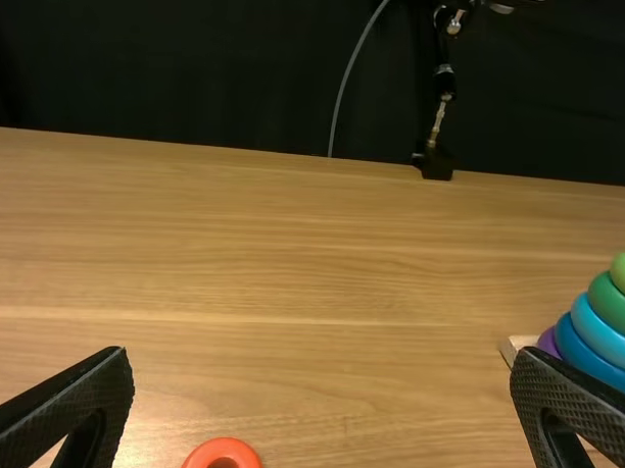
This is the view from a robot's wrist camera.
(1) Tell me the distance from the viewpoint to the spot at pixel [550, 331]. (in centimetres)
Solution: In this image, the depth of the spot at pixel [550, 331] is roughly 28.9 centimeters.
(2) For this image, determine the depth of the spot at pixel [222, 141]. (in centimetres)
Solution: The distance between the lens and the spot at pixel [222, 141] is 65.8 centimeters.
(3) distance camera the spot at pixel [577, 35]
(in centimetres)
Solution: The photo places the spot at pixel [577, 35] at a depth of 64.6 centimeters.
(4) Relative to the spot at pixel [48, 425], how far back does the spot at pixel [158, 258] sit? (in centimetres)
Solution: The offset in depth of the spot at pixel [158, 258] relative to the spot at pixel [48, 425] is 29.9 centimeters.
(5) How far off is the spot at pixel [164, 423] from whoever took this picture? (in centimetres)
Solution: From the lens, the spot at pixel [164, 423] is about 23.2 centimeters away.
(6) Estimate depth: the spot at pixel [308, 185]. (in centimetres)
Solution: The range from the camera to the spot at pixel [308, 185] is 53.0 centimeters.
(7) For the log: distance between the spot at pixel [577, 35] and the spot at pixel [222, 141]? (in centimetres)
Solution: Between the spot at pixel [577, 35] and the spot at pixel [222, 141], the distance is 60.9 centimeters.
